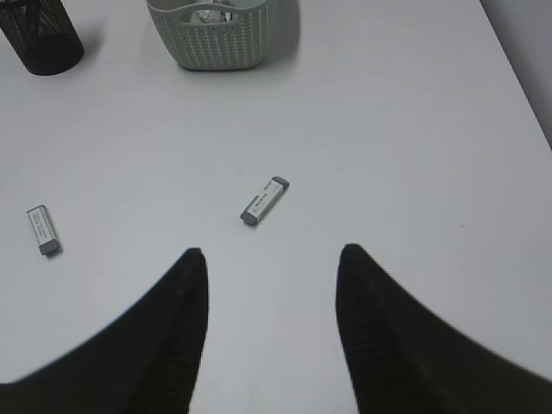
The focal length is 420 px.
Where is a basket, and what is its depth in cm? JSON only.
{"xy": [235, 45], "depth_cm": 49.3}
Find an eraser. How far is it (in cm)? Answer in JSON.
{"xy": [263, 202], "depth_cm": 40.6}
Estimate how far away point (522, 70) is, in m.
0.526
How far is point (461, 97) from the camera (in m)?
0.489
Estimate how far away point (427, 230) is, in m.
0.391
